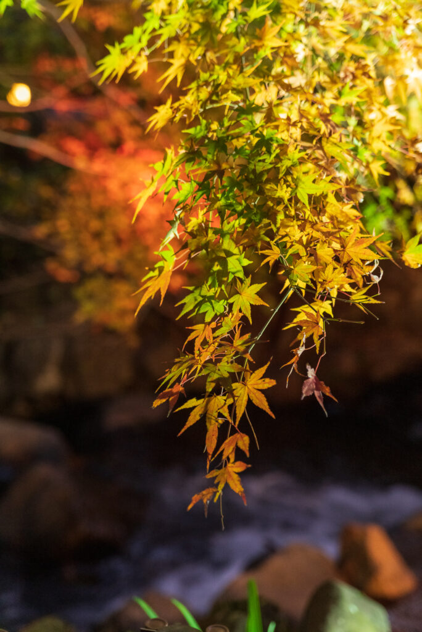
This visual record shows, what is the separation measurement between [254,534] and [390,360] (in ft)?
14.1

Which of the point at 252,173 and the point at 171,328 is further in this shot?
the point at 171,328

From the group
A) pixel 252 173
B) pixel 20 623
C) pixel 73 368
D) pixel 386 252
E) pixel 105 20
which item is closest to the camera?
pixel 252 173

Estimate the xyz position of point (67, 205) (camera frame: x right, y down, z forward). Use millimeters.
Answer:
(-2408, -1848, 8125)

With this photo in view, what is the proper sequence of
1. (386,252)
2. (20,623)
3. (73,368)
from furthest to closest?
(73,368)
(20,623)
(386,252)

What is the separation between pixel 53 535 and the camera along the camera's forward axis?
5.85 metres

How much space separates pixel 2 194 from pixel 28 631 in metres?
8.40

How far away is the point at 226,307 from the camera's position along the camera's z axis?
1264 mm

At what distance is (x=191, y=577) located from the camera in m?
6.05

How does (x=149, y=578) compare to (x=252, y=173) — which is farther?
(x=149, y=578)

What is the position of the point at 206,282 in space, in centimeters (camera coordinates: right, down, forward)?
(-1, -9, 125)

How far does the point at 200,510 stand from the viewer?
24.6 feet

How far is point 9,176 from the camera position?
363 inches

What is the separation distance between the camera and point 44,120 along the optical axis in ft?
37.7

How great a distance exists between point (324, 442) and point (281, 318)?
7.92 feet

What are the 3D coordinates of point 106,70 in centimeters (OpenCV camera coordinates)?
(-38, -90, 176)

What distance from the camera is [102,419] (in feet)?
31.8

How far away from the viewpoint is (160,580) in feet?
19.8

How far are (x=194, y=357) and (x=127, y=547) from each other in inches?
235

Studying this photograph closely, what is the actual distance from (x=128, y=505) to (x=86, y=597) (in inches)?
62.6

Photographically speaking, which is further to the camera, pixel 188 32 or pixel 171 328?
pixel 171 328

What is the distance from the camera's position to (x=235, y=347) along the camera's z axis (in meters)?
1.25

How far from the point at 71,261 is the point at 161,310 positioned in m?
2.04
